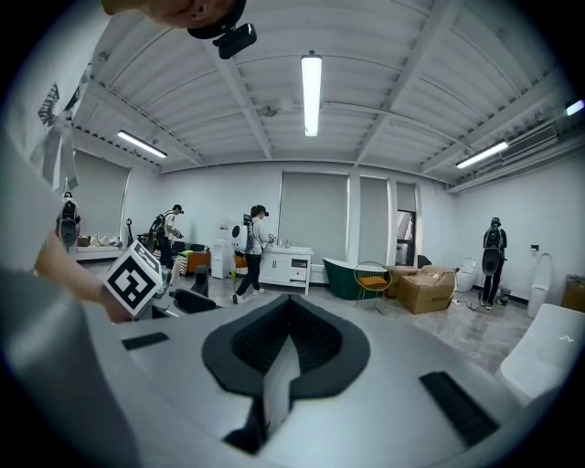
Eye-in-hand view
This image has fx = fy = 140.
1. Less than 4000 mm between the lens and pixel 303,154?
yes
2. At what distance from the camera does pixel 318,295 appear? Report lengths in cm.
Approximately 222.3 cm.
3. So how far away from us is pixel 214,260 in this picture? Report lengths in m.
Roughly 2.612 m from the viewpoint.
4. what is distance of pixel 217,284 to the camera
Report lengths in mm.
Approximately 2289 mm.
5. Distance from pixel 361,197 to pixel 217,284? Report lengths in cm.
I'd say 339.4 cm.
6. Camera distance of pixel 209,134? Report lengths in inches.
The camera is 80.9 in from pixel 209,134.
